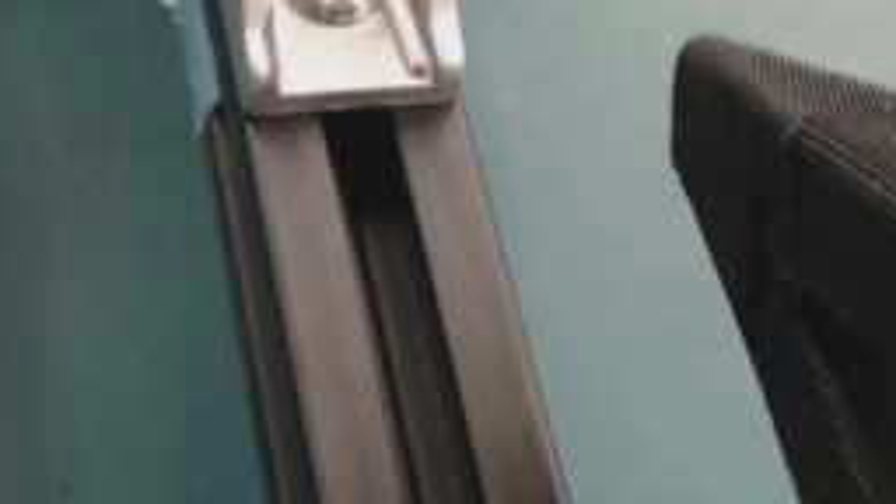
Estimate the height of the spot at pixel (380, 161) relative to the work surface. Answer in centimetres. The spot at pixel (380, 161) is 3.3 centimeters above the work surface.
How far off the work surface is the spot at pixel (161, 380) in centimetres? Relative to the work surface, the height of the spot at pixel (161, 380) is 0.0 centimeters.
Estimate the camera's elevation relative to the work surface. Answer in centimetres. The lens's height over the work surface is 18.6 centimeters.
